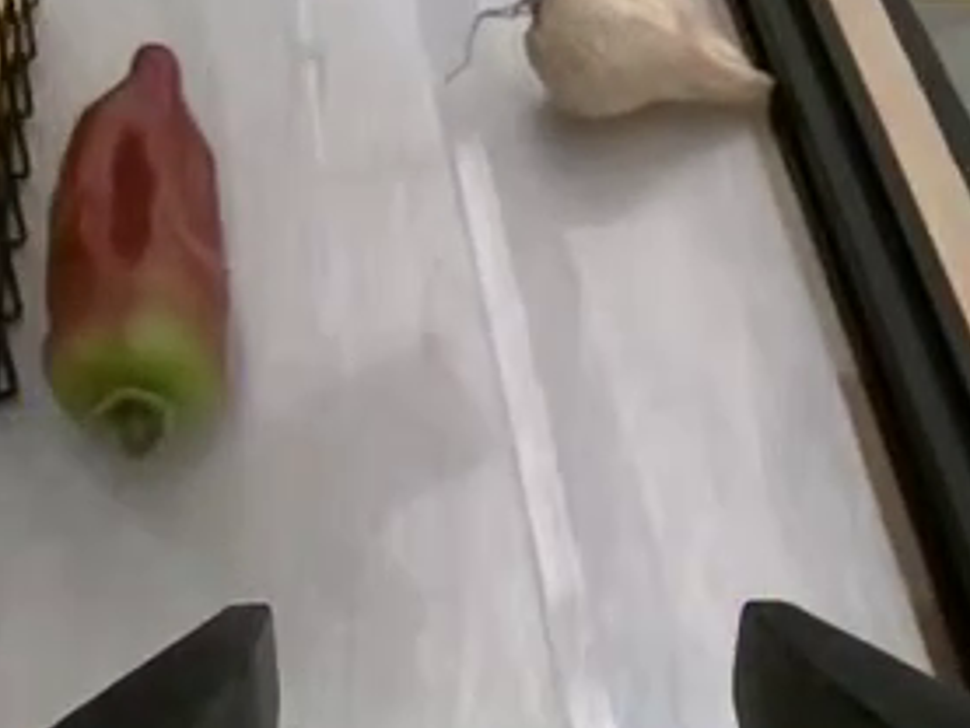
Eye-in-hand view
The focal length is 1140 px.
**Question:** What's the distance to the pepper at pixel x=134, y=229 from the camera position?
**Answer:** 26.8cm or so.

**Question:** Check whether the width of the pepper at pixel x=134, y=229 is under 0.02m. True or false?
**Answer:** false

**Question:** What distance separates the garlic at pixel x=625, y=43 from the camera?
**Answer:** The depth is 29.7cm.

